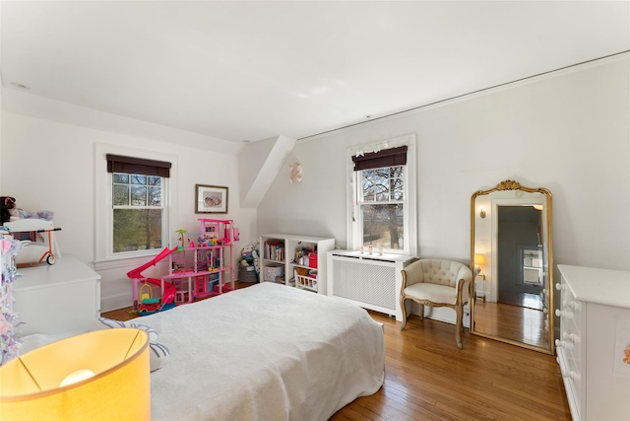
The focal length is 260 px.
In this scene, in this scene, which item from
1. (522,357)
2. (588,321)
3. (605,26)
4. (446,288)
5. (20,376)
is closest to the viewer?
(20,376)

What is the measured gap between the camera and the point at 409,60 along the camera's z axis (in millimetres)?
2145

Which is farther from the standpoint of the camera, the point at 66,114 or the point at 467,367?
the point at 66,114

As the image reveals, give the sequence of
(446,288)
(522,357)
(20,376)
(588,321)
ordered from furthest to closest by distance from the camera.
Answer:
(446,288) → (522,357) → (588,321) → (20,376)

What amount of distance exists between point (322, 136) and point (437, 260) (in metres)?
2.45

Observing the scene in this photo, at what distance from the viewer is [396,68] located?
7.41ft

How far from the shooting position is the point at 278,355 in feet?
4.51

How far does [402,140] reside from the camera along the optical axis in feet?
11.1

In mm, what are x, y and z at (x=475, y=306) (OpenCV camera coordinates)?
(1673, 993, 2742)

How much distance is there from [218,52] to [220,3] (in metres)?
0.51

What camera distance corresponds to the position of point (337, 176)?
402cm

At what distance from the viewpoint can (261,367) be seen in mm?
1270

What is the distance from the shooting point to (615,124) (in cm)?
220

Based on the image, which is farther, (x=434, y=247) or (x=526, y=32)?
(x=434, y=247)

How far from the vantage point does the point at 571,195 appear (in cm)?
237

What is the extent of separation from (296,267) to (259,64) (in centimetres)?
290

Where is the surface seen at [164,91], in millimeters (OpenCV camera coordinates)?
(-1505, -1194, 2645)

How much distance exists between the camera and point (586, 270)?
2053 mm

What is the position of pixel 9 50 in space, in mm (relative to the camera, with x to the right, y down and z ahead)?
(-2275, -1187, 1963)

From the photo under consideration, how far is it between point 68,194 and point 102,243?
27.4 inches

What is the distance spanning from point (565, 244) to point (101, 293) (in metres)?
5.24

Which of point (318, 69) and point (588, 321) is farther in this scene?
point (318, 69)

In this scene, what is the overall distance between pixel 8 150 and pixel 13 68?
1.11 meters
